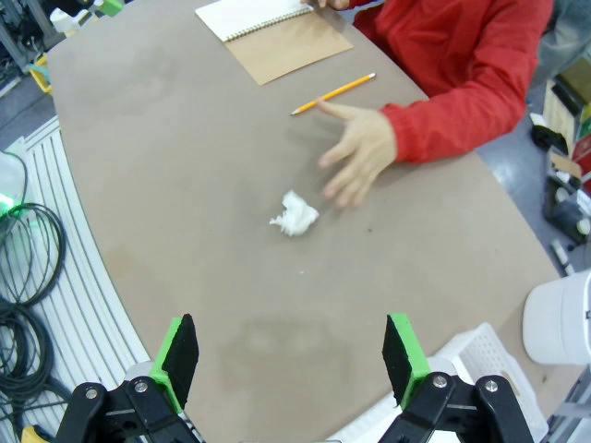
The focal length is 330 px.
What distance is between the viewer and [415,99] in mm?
541

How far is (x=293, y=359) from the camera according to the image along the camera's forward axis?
0.405m

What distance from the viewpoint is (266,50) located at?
21.91 inches

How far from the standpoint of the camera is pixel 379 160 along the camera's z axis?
1.399 ft

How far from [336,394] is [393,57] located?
2.109 ft

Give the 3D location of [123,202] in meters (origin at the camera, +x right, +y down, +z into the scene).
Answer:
(-0.257, -0.040, 0.455)

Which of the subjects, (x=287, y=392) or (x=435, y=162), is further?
(x=435, y=162)

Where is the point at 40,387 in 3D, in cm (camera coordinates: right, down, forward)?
(-49.3, 30.4, 46.0)

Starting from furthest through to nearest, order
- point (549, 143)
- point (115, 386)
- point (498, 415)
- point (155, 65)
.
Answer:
point (549, 143), point (155, 65), point (115, 386), point (498, 415)

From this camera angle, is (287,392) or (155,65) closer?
(287,392)

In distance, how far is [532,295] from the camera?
0.429m

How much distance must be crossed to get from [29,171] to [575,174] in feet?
8.146

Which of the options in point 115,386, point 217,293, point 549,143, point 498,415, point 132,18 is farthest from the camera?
point 549,143

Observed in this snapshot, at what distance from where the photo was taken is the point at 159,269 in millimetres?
430

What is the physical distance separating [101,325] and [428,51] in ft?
2.738

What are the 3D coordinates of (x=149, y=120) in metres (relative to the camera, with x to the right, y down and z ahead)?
(-0.242, -0.181, 0.500)

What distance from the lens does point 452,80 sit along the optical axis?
0.594 meters

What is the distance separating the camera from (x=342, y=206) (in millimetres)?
433

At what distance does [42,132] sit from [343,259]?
782 millimetres

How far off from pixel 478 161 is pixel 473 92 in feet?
0.403

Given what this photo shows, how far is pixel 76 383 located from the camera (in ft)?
1.617

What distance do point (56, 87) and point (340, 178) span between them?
603mm
